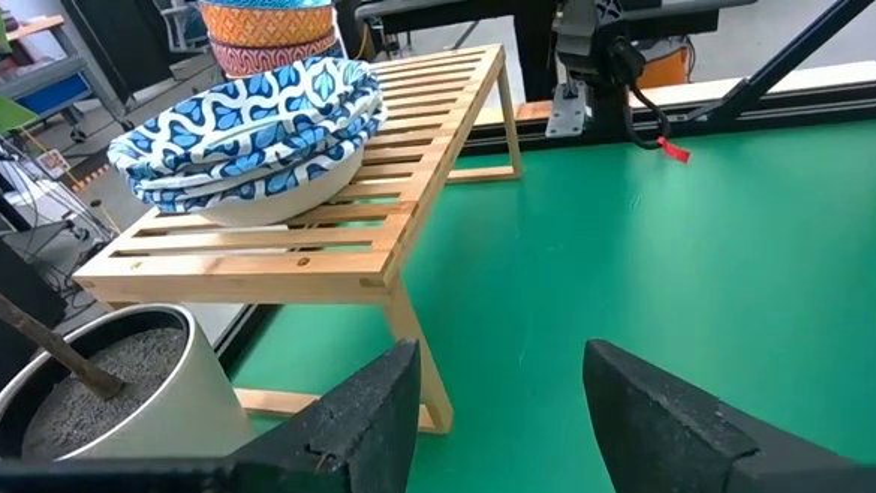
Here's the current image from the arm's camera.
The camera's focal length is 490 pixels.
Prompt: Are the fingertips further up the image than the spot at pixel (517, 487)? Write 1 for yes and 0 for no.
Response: 1

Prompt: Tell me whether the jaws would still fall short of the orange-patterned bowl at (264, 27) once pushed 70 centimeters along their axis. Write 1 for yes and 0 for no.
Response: 0

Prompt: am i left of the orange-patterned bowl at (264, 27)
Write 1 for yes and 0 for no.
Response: 0

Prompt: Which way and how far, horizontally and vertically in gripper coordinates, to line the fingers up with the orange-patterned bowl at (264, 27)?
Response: 17.5 centimeters to the left, then 11.2 centimeters up

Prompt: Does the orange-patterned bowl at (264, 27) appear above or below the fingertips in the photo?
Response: above

